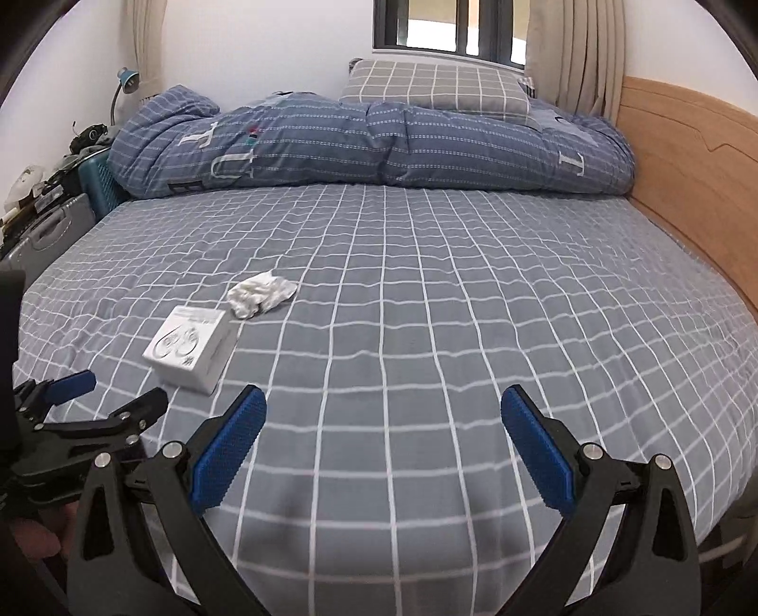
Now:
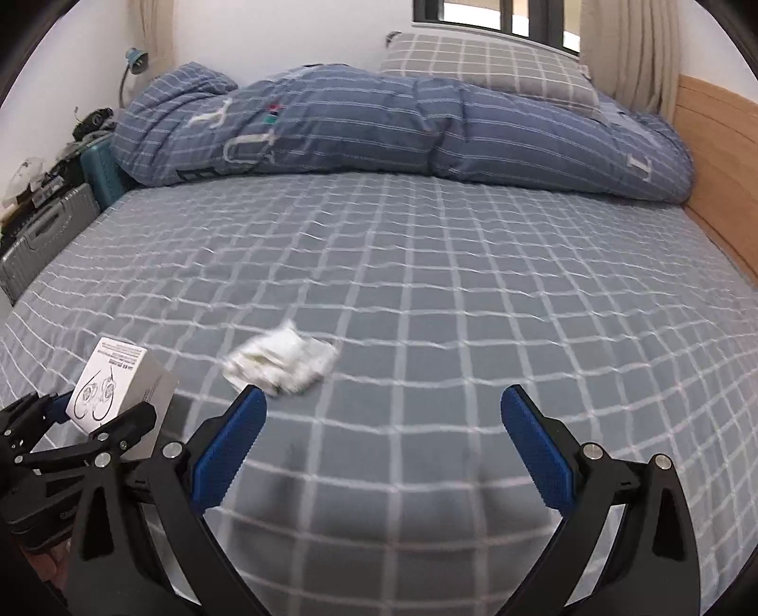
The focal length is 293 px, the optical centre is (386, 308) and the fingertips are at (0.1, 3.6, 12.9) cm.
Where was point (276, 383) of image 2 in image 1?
[258, 303]
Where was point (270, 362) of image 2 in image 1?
[255, 289]
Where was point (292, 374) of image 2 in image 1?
[269, 296]
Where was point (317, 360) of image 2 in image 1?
[286, 290]
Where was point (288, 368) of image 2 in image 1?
[266, 293]
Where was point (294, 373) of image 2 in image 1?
[270, 296]
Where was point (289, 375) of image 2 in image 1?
[267, 297]
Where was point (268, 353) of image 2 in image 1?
[254, 284]
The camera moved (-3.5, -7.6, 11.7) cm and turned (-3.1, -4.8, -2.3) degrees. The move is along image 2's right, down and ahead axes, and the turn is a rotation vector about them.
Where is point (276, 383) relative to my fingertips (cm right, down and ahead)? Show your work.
In image 1: (258, 303)
Lens distortion: too large to triangulate
Estimated depth ≈ 18.1 cm
Right of the camera ≈ -7.3 cm
Down from the camera ≈ 5.0 cm
From the fingertips = (right, down, depth) − fingertips = (-7.3, 5.0, 18.1) − (0.1, 3.6, 12.9) = (-7.4, 1.4, 5.2) cm
Between the fingers? no
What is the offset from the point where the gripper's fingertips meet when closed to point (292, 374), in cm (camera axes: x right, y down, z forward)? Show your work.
In image 1: (269, 296)
Lens distortion: small
Without the rotation = (269, 296) rotated by (3.1, 4.8, 2.3) degrees = (297, 277)
Shift in y = 277 − 374 = -97 px
Pixels from centre = 277 − 308 = -31 px
Depth = (focal length × move down − pixels from centre × move ahead) ÷ shift = (293 × (-7.6) − (-31) × 11.7) ÷ (-97) = (-2226.8 − (-362.7)) ÷ (-97) = -1864.1 ÷ (-97) = 19.2 cm
Right of the camera ≈ -6.6 cm
Down from the camera ≈ 4.5 cm
From the fingertips = (right, down, depth) − fingertips = (-6.6, 4.5, 19.2) − (0.1, 3.6, 12.9) = (-6.7, 0.9, 6.3) cm
Between the fingers? no
